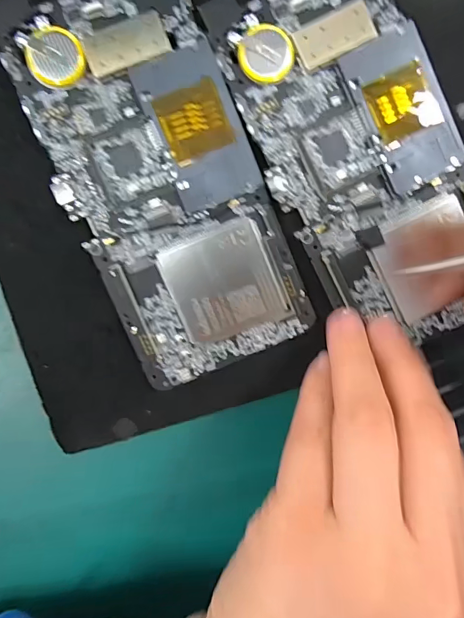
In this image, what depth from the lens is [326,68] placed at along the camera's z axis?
6.10 inches

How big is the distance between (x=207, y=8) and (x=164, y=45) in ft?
0.072

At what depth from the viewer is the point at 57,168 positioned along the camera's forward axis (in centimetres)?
15.9

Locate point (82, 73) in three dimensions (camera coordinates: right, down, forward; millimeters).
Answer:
(-55, -86, 152)

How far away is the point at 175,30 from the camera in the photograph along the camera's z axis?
0.499 ft

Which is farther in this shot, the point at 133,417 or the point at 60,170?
the point at 133,417

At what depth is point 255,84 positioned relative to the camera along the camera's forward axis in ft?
0.510

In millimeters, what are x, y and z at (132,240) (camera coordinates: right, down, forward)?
(-39, -27, 165)

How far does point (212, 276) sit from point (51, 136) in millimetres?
79

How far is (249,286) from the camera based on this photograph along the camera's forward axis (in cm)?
16.7

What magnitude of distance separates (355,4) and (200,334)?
0.139 meters

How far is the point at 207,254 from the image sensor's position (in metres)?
0.165

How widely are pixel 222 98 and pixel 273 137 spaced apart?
0.079 feet

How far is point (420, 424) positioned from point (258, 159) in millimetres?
110

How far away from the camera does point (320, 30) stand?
0.149 metres

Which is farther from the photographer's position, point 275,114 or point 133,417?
point 133,417

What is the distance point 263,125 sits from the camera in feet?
0.520

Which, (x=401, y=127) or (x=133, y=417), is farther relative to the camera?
(x=133, y=417)

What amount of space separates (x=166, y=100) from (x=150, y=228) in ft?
0.157

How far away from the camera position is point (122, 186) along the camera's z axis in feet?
0.530

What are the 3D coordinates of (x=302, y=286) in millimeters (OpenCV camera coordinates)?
(29, -9, 171)
